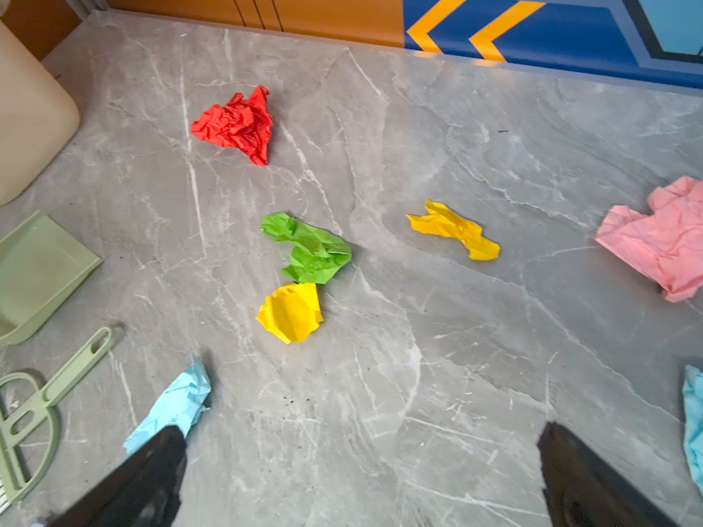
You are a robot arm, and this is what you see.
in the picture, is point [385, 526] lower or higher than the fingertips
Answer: Lower.
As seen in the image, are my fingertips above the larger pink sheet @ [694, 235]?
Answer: No.
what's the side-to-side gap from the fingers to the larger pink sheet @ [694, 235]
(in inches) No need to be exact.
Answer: Right by 10 in.
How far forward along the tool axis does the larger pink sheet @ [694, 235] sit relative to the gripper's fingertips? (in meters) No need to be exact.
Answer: Around 0.18 m.
